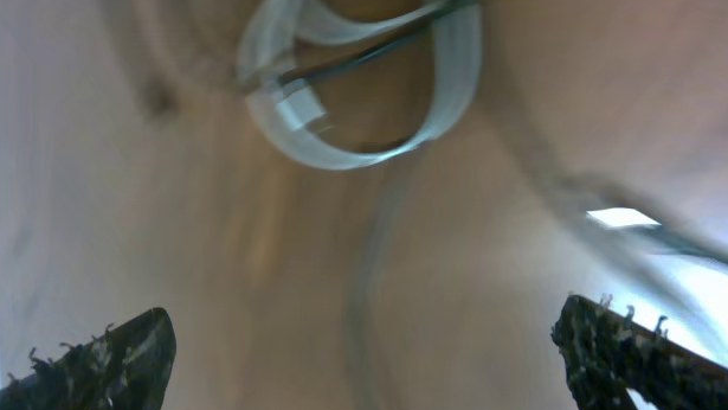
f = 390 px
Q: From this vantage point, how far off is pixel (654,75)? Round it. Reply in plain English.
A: The camera sees pixel (654,75) at a depth of 6 inches.
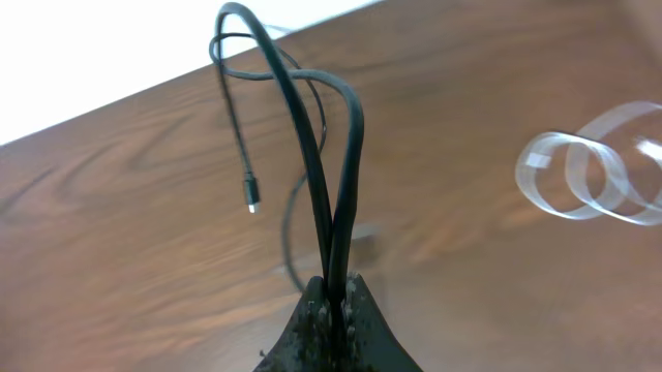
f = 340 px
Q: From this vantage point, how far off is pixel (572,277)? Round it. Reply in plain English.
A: The camera sees pixel (572,277) at a depth of 15 inches.
